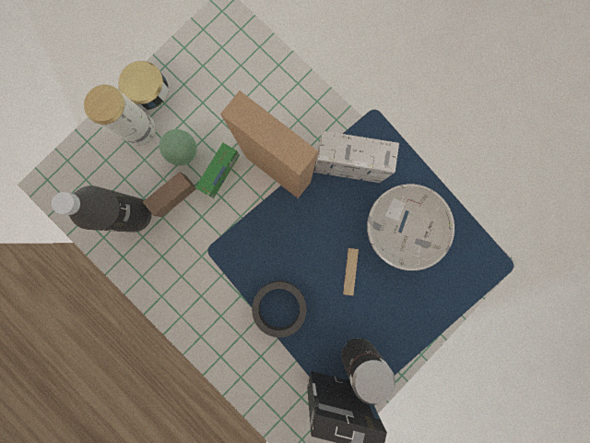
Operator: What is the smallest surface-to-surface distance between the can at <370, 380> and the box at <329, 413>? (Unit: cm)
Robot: 1.7
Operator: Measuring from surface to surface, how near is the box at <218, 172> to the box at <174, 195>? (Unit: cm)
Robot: 0.8
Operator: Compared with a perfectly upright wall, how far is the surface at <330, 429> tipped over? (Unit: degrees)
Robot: 90
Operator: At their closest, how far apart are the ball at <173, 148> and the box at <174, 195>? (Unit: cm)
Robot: 1.4
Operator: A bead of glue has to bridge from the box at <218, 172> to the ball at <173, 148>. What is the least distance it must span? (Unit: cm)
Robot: 3.4
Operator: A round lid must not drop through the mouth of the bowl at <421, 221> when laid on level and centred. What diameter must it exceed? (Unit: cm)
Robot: 14.4
